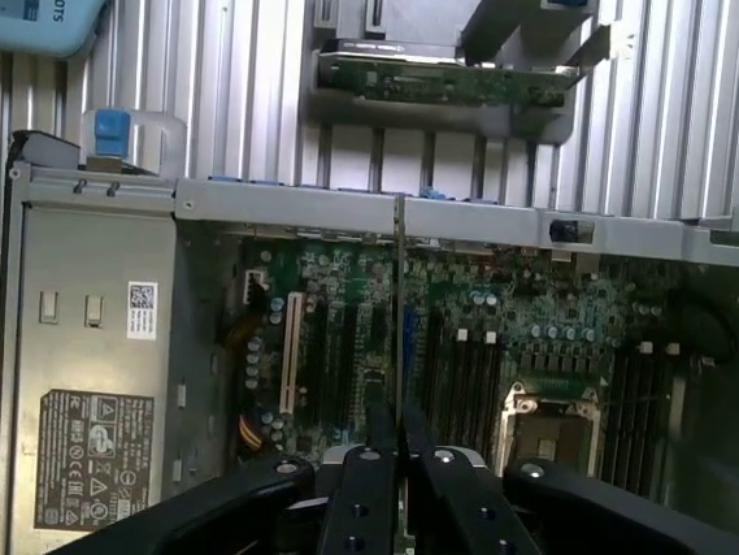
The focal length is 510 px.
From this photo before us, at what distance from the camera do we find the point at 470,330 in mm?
373

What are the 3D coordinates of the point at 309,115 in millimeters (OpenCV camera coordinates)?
(-45, -122, 382)

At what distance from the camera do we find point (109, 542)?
0.076m

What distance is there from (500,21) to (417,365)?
0.242 metres

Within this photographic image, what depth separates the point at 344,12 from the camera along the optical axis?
0.374m

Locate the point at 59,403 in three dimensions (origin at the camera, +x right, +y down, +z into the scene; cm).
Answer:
(-13.8, 5.6, 22.0)

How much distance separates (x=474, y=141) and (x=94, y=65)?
29.1cm

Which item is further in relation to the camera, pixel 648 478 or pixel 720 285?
pixel 648 478

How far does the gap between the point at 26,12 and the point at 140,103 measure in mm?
88

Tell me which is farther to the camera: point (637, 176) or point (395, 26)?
point (637, 176)

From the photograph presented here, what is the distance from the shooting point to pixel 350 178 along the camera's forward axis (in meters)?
0.388

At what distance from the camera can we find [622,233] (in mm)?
228

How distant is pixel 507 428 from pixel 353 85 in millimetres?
271

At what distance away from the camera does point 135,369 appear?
0.223 metres

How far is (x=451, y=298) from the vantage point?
14.87 inches

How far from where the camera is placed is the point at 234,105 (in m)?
0.379
